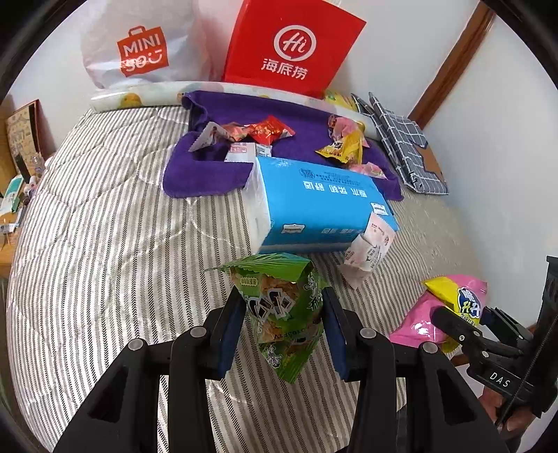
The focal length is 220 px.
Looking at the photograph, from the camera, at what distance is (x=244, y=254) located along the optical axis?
203 mm

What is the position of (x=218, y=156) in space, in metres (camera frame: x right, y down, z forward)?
(-0.079, -0.098, 0.239)

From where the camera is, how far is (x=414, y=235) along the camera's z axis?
32.8cm

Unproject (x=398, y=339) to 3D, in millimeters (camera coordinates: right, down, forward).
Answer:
(105, 93, 160)

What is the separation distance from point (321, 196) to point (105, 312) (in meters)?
0.219

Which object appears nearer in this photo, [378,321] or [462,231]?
[378,321]

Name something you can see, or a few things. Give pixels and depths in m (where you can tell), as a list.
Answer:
- red paper bag [289, 45]
- green snack packet [284, 314]: 0.092 m
- striped bed cover [105, 209]: 0.169 m
- blue tissue pack [321, 206]: 0.186 m
- purple towel [209, 167]: 0.200 m
- white plastic bag [140, 52]

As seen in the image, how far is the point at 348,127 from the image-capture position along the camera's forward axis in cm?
33.7

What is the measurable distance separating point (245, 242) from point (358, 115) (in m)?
0.445

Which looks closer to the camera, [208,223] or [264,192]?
[264,192]

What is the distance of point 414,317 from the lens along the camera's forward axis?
161 mm

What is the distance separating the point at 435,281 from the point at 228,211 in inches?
8.62

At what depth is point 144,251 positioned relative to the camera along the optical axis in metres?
0.167

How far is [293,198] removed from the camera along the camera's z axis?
7.05 inches

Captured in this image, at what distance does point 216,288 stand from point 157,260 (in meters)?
0.061

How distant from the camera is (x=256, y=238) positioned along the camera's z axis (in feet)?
0.639

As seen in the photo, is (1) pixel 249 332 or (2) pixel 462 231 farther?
(2) pixel 462 231

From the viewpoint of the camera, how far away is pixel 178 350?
0.063 meters
